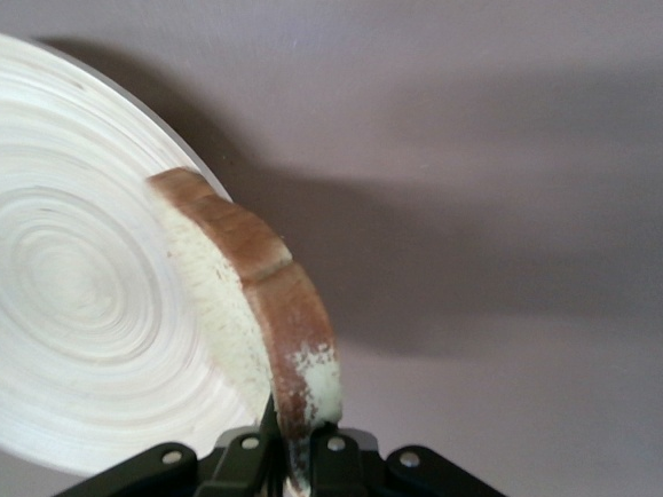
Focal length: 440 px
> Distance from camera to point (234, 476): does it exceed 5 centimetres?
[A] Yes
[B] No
A
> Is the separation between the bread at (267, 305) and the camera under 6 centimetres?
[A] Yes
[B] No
B
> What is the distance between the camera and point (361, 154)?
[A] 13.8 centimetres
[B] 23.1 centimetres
B
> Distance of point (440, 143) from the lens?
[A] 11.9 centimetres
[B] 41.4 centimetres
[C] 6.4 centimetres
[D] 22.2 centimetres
D
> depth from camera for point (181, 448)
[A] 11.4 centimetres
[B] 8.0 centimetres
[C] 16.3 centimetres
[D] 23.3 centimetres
A
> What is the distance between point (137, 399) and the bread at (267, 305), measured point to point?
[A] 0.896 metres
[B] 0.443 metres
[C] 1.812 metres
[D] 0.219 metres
D
